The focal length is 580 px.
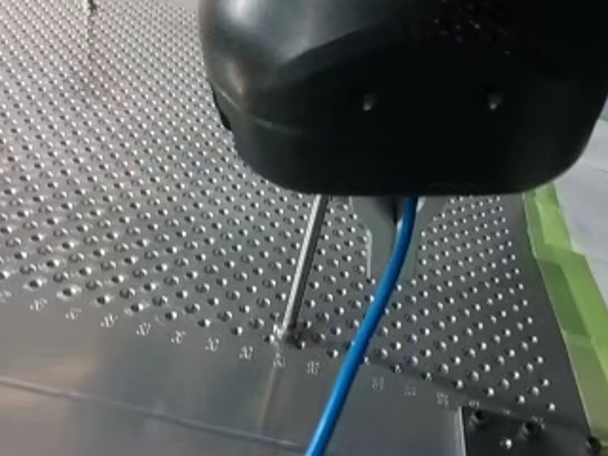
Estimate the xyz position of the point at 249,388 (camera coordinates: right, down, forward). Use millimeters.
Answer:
(-30, 88, 317)

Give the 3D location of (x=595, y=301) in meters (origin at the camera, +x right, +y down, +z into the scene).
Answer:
(0.236, 0.059, 0.452)

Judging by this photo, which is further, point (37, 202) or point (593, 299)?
point (593, 299)

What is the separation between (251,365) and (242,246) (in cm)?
11.2

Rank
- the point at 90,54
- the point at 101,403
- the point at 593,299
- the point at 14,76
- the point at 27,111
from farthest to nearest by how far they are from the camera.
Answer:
the point at 90,54, the point at 14,76, the point at 27,111, the point at 593,299, the point at 101,403

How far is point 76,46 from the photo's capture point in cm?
65.1

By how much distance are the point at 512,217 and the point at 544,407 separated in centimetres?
23.2

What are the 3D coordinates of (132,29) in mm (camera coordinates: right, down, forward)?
(-208, -241, 730)

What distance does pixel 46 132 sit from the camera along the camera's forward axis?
1.619 feet

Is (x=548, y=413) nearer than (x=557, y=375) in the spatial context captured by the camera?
Yes

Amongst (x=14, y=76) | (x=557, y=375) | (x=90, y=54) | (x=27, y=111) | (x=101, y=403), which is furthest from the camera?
(x=90, y=54)

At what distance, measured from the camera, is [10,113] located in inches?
19.94

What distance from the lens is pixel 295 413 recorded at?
1.014 feet

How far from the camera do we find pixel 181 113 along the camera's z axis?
0.575 metres

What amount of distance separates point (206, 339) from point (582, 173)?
52.9cm

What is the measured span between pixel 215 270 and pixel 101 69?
1.073 feet

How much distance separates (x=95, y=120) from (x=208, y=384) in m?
0.306

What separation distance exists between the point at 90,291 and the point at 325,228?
18.2 cm

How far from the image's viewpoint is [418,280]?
42.7cm

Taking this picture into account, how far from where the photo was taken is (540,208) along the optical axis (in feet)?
1.861

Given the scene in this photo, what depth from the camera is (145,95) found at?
23.12 inches

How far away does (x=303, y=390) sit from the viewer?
32.3 cm

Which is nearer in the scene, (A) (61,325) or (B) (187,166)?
(A) (61,325)
